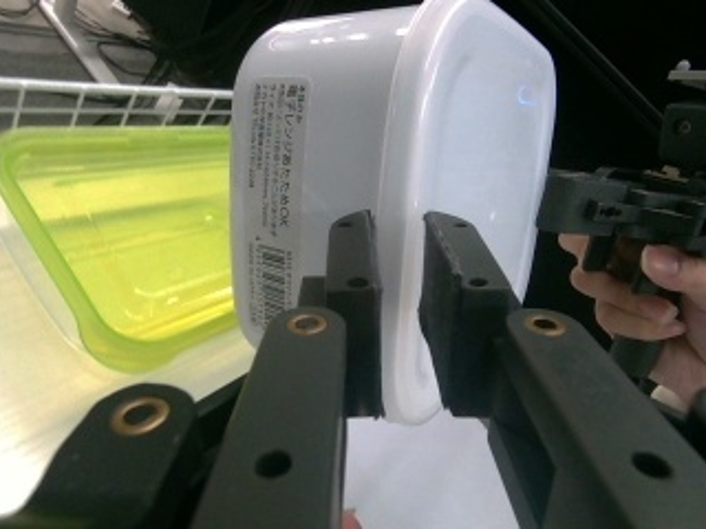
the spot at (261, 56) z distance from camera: 14.5 cm
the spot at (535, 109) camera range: 17.7 cm
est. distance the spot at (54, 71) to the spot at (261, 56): 191.2 cm
